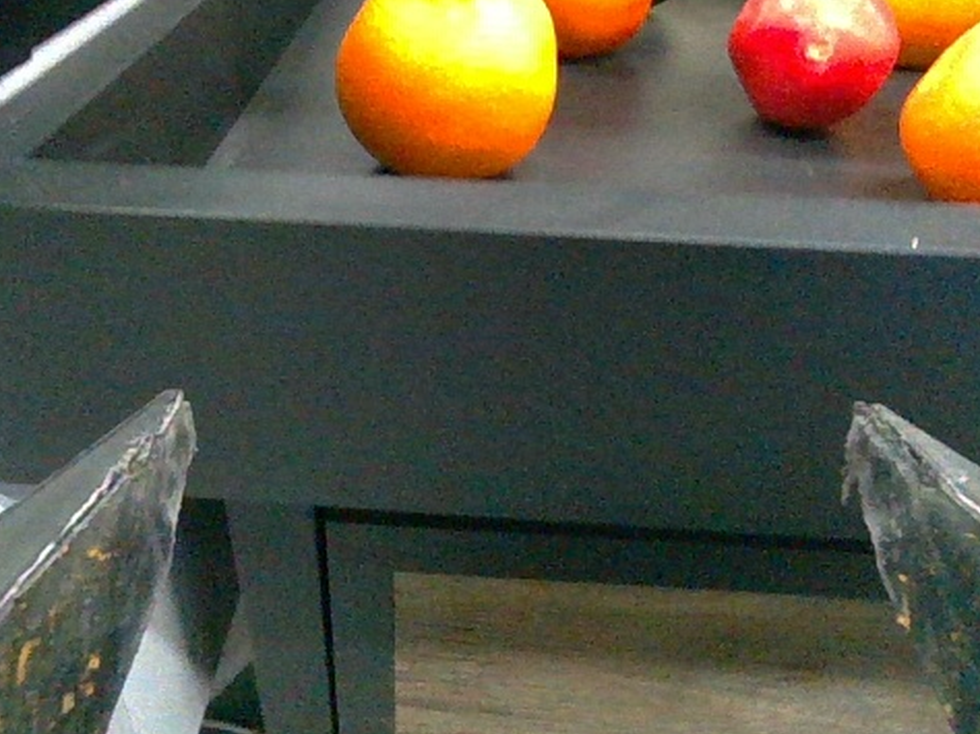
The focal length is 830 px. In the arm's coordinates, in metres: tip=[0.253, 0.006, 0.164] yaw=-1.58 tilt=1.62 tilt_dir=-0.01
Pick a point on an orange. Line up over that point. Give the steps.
Orange: at (447, 58)
Where the gripper would land: (506, 546)
Offset right in the image ≈ -0.007 m
Offset up in the image ≈ 0.204 m
Image right, in the arm's axes = (cos(yaw), sin(yaw)) = (cos(-1.58), sin(-1.58)) = (-0.009, -1.000)
Image up, in the arm's axes = (-sin(yaw), cos(yaw)) = (1.000, -0.009)
Move = offset right * image right + offset up * image up = -0.007 * (-0.009, -1.000) + 0.204 * (1.000, -0.009) = (0.204, 0.005) m
Goal = tip + move = (0.253, 0.006) + (0.204, 0.005) = (0.457, 0.011) m
Length of the move = sqrt(0.204^2 + 0.005^2) = 0.204 m
Lined up to begin with (within 0.02 m)? 0.204 >= 0.02, so no
